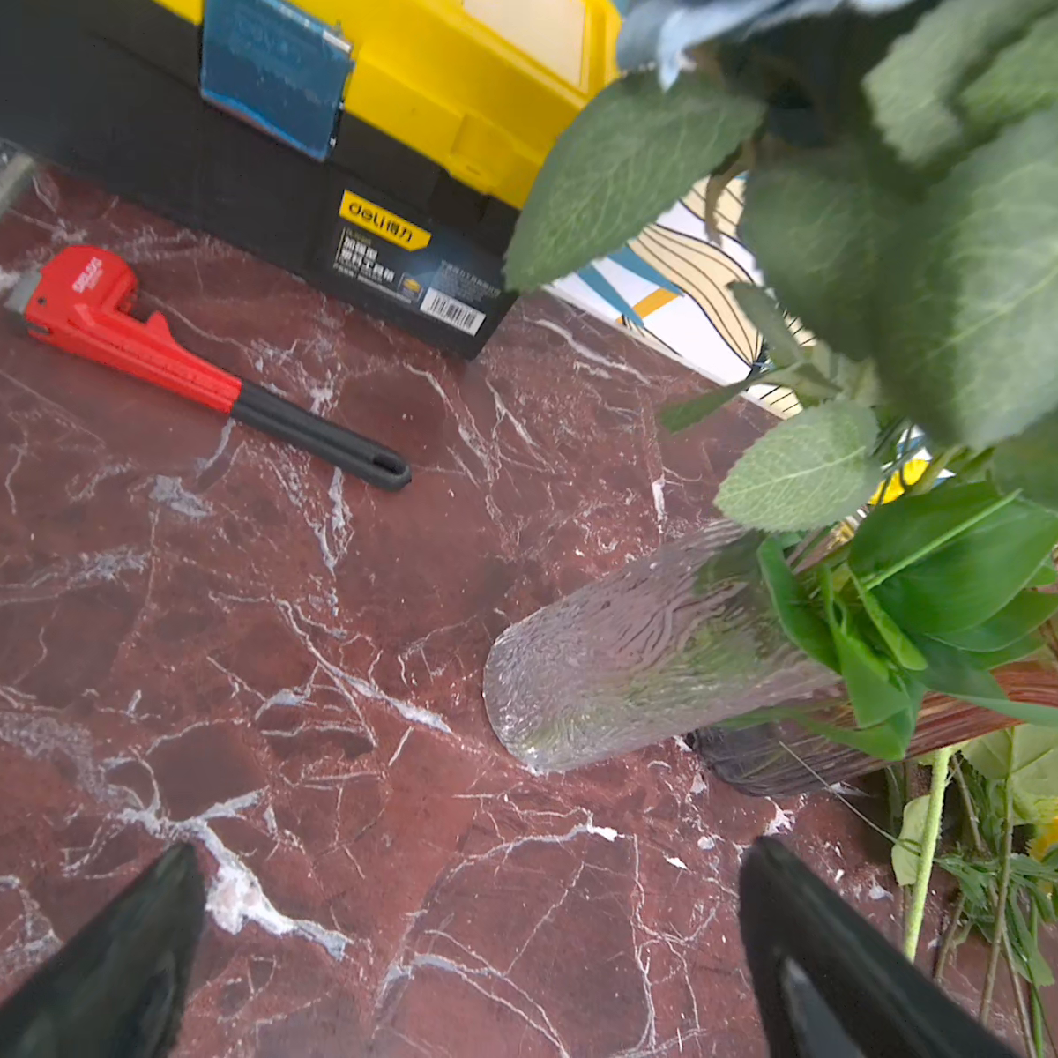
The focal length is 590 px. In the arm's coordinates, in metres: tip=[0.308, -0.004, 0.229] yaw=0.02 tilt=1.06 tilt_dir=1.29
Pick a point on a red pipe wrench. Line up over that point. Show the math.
Red pipe wrench: at (139, 349)
Spot straight below the gripper: (246, 877)
Error right in the image ≈ -0.101 m
Error up in the image ≈ 0.236 m
Image right, in the arm's axes = (cos(yaw), sin(yaw)) = (cos(0.02), sin(0.02)) = (1.000, 0.020)
Image up, in the arm's axes = (-sin(yaw), cos(yaw)) = (-0.020, 1.000)
Move = error right * image right + error up * image up = -0.101 * (1.000, 0.020) + 0.236 * (-0.020, 1.000) = (-0.106, 0.234) m
New position = tip + move = (0.308, -0.004) + (-0.106, 0.234) = (0.202, 0.230) m
Distance to move = sqrt((-0.106)^2 + 0.234^2) = 0.257 m
Lined up before the move (within 0.02 m)? 0.257 >= 0.02, so no
